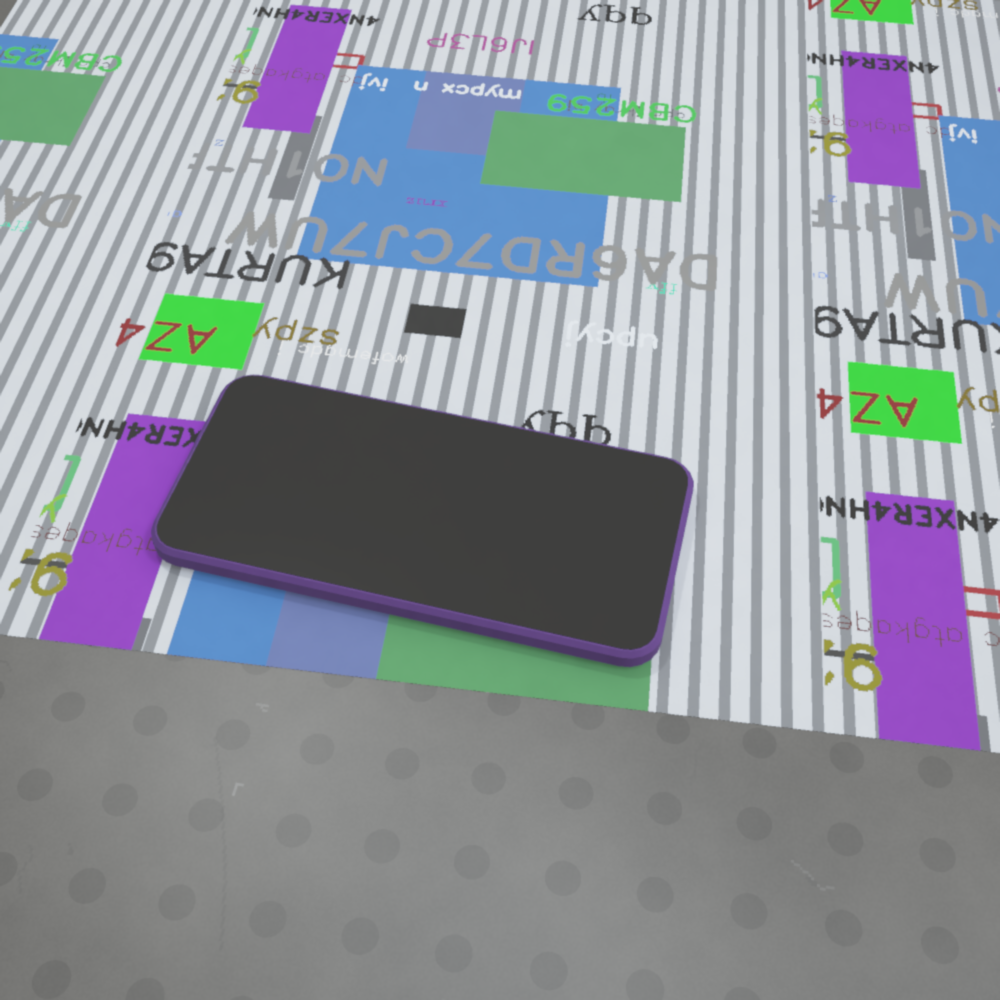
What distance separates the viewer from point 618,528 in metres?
0.400

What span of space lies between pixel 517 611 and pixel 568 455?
0.062 m

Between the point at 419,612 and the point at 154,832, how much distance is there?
0.313ft

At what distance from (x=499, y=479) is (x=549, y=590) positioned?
44mm

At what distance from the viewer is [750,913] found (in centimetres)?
33.6

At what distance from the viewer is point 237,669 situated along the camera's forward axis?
1.240ft

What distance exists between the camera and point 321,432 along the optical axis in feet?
1.383

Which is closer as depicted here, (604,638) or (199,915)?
(199,915)

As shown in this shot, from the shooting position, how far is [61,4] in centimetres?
58.2

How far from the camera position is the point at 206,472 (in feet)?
1.349

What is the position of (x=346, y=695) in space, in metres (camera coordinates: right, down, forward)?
(-0.044, 0.056, 0.373)

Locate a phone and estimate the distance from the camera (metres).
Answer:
(432, 518), 0.401 metres

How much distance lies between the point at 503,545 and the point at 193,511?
0.097 metres

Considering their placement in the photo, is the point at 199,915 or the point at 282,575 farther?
the point at 282,575

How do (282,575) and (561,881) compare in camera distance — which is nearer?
(561,881)

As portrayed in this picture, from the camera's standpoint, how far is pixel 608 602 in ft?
1.258

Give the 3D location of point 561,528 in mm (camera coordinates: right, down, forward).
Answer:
(19, 9, 400)

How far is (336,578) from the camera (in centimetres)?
38.7
